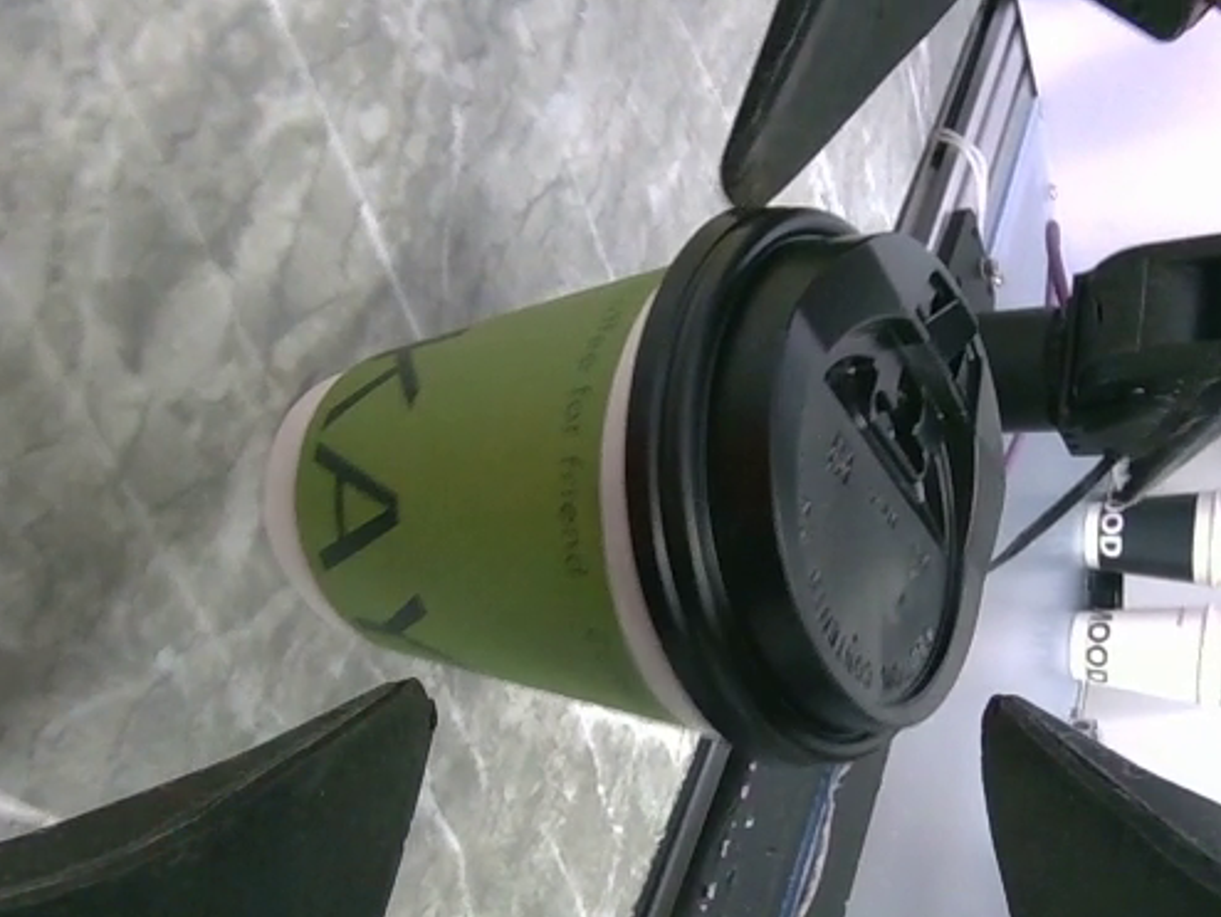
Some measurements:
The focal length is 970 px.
### Set the gripper width for the cup located at 695,493: how wide is it? I need it in cm. Return JSON.
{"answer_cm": 7.6}

### Next: overall length of the cup located at 695,493. I need it in cm. Return JSON.
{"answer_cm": 12.5}

### If I drew a straight line from the black lid located at 816,465 to the cup located at 695,493, how long would it be? I need it in cm. Return JSON.
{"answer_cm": 2.0}

